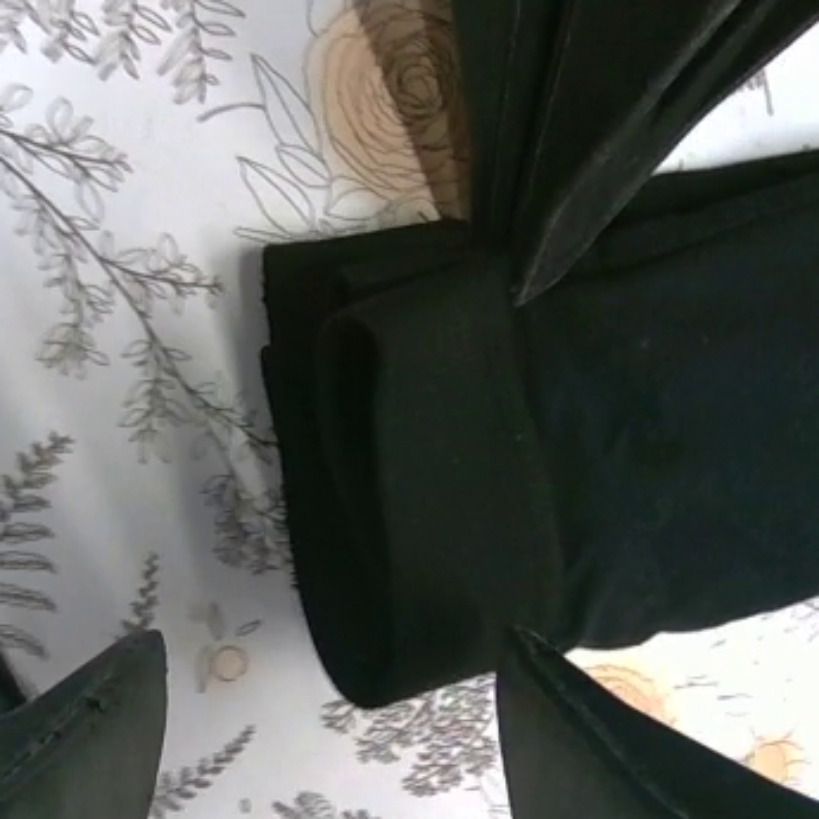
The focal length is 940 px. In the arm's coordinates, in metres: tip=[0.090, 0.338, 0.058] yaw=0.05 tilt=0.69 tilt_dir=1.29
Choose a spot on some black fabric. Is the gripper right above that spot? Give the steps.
Black fabric: pixel (803, 378)
Spot straight below the gripper: (276, 580)
Gap right in the picture ≈ 0.104 m
Gap up in the picture ≈ 0.041 m
Picture right, in the arm's axes = (cos(yaw), sin(yaw)) = (cos(0.05), sin(0.05)) = (0.999, 0.050)
Picture up, in the arm's axes = (-sin(yaw), cos(yaw)) = (-0.050, 0.999)
Move = gap right · picture right + gap up · picture up = 0.104 · (0.999, 0.050) + 0.041 · (-0.050, 0.999) = (0.102, 0.046) m
Goal = tip + move = (0.090, 0.338) + (0.102, 0.046) = (0.192, 0.384) m
Length of the move = √(0.102² + 0.046²) = 0.112 m
Lined up (within 0.02 m)? 0.112 ≥ 0.02, so no
